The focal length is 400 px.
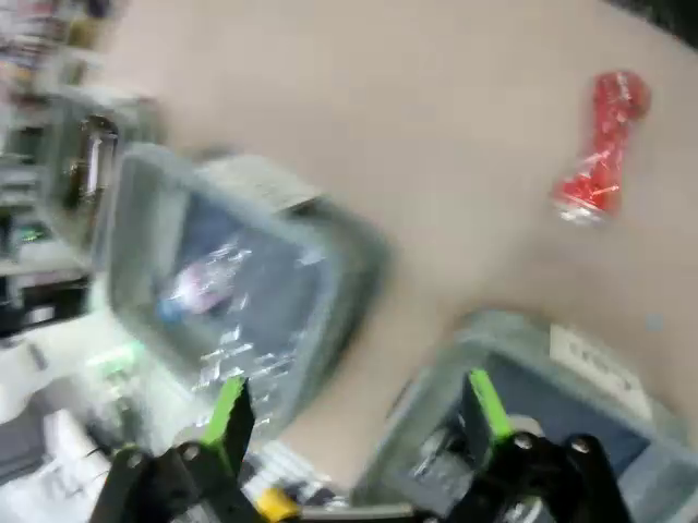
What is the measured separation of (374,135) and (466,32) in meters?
0.142

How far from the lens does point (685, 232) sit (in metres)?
0.257

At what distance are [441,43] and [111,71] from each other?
59.8 centimetres

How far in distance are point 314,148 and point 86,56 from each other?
201.9 centimetres

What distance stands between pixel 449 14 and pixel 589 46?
14.1 centimetres

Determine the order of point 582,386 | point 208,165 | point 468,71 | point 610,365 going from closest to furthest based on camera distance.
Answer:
point 582,386 < point 610,365 < point 468,71 < point 208,165

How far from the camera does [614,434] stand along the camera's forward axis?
0.290 metres

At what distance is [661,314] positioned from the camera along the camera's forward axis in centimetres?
27.4

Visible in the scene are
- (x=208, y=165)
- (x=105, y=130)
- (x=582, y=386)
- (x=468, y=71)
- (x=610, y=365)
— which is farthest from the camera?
(x=105, y=130)

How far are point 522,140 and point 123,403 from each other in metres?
0.928

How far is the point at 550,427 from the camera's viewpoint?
31.7cm

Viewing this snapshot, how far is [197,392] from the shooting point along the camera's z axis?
0.384 m

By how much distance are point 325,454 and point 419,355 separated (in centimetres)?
17.6

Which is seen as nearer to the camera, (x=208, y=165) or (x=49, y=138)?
(x=208, y=165)

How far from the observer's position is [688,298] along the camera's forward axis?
260 mm

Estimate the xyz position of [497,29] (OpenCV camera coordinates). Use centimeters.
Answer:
(14.1, -22.9, 30.9)

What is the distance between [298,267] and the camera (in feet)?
1.359

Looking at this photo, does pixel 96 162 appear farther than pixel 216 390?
Yes

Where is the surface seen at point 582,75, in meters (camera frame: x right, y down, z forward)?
(0.210, -0.175, 0.282)

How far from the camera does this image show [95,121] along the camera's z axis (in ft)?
1.724

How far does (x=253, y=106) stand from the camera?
0.433 metres

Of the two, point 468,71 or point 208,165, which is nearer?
point 468,71

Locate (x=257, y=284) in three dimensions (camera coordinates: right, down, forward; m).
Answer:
(-0.105, 0.018, 0.438)
